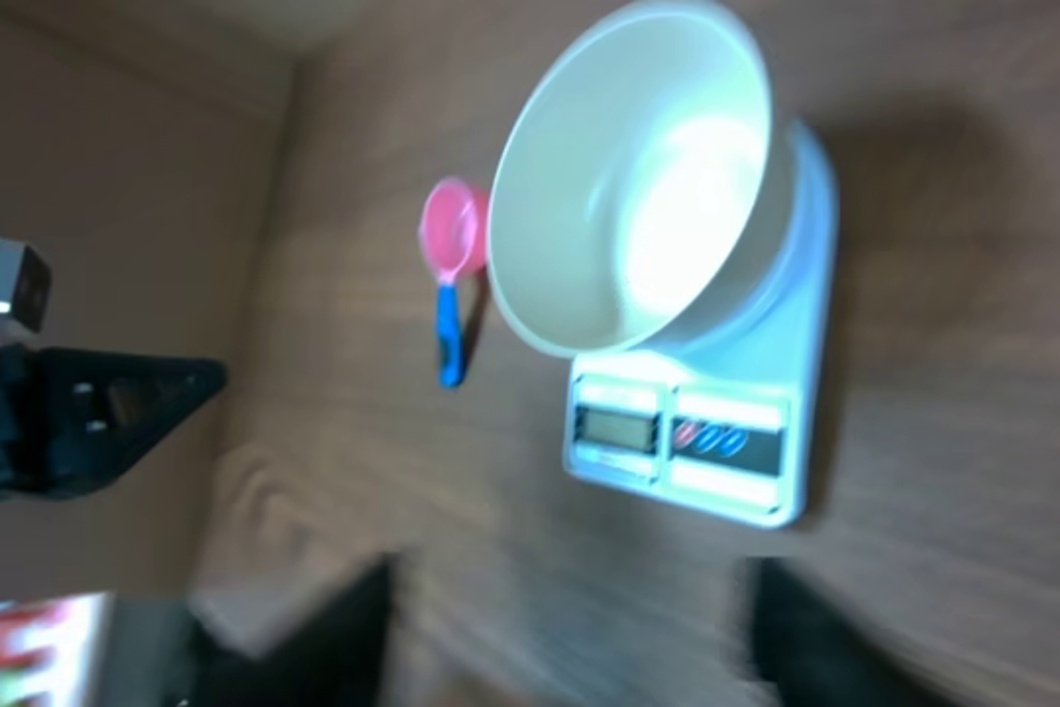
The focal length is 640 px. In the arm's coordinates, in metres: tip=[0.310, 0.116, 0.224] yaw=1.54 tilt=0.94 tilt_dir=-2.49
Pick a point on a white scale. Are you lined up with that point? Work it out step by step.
White scale: pixel (691, 415)
Going straight down, the gripper lands at: (947, 541)
Offset right in the picture: about -0.111 m
Offset up in the picture: about 0.062 m
Picture right, in the arm's axes = (cos(yaw), sin(yaw)) = (cos(1.54), sin(1.54)) = (0.031, 1.000)
Picture up, in the arm's axes = (-sin(yaw), cos(yaw)) = (-1.000, 0.031)
Move = offset right * picture right + offset up * picture up = -0.111 * (0.031, 1.000) + 0.062 * (-1.000, 0.031) = (-0.065, -0.109) m
New position = tip + move = (0.310, 0.116) + (-0.065, -0.109) = (0.245, 0.007) m
Distance to move = sqrt((-0.065)^2 + (-0.109)^2) = 0.127 m
Lined up (within 0.02 m)? 0.127 >= 0.02, so no
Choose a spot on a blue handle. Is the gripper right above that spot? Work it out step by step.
Blue handle: pixel (446, 295)
Going straight down, the gripper lands at: (947, 541)
Offset right in the picture: about -0.333 m
Offset up in the picture: about 0.179 m
Picture right, in the arm's axes = (cos(yaw), sin(yaw)) = (cos(1.54), sin(1.54)) = (0.031, 1.000)
Picture up, in the arm's axes = (-sin(yaw), cos(yaw)) = (-1.000, 0.031)
Move = offset right * picture right + offset up * picture up = -0.333 * (0.031, 1.000) + 0.179 * (-1.000, 0.031) = (-0.189, -0.327) m
New position = tip + move = (0.310, 0.116) + (-0.189, -0.327) = (0.121, -0.211) m
Distance to move = sqrt((-0.189)^2 + (-0.327)^2) = 0.378 m
Lined up (within 0.02 m)? 0.378 >= 0.02, so no
